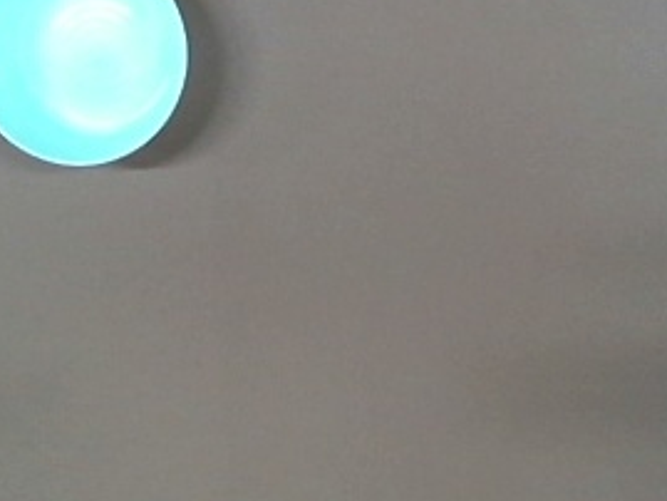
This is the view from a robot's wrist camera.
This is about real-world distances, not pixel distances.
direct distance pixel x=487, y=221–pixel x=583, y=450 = 14.9 cm
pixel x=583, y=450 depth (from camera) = 57.6 cm
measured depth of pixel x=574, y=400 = 57.0 cm
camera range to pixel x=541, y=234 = 55.1 cm
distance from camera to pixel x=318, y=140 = 54.6 cm
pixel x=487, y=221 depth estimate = 55.1 cm
